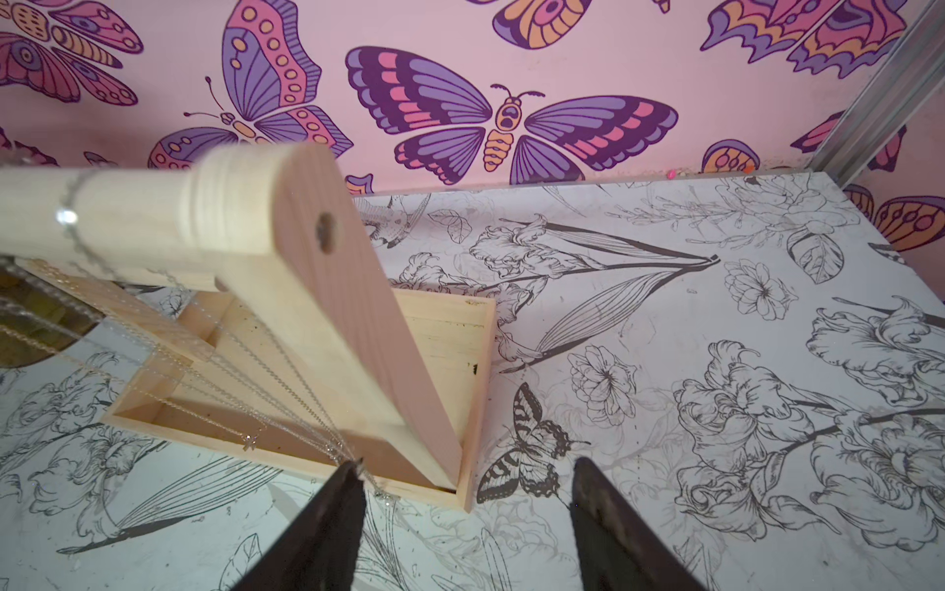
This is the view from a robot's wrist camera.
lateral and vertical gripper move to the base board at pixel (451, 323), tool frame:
left 1.5 cm, down 8.5 cm
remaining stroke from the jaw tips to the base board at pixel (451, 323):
21.6 cm
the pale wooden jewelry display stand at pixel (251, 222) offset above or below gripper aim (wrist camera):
up 7.2 cm
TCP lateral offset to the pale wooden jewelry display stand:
left 3.7 cm
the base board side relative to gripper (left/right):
left
